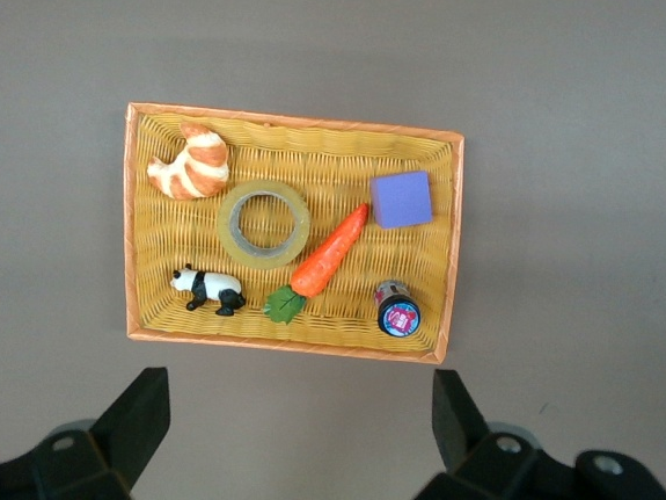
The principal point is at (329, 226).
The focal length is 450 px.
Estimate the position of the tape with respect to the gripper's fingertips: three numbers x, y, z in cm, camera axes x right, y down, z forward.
(-8.7, -2.6, 38.7)
